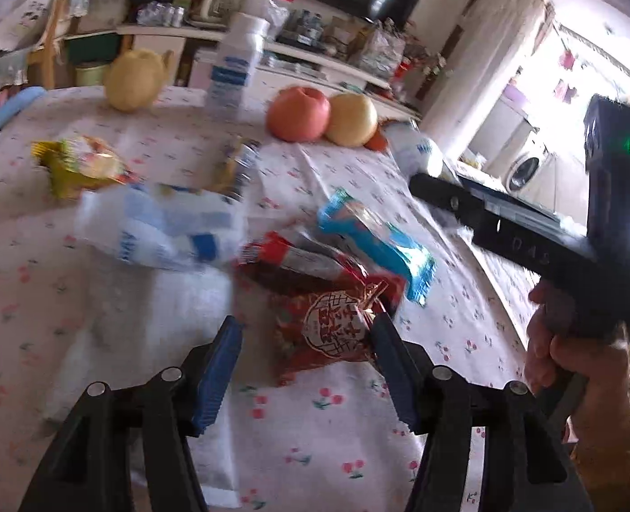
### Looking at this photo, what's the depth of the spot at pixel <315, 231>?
That's 21.4 cm.

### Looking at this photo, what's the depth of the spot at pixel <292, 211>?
That's 23.2 cm.

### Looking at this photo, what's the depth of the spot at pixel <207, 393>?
That's 7.2 cm.

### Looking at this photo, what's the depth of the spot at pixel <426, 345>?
That's 19.3 cm.

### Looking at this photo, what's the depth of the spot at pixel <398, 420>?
That's 14.3 cm.

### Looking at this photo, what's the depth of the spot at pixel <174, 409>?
That's 6.0 cm.

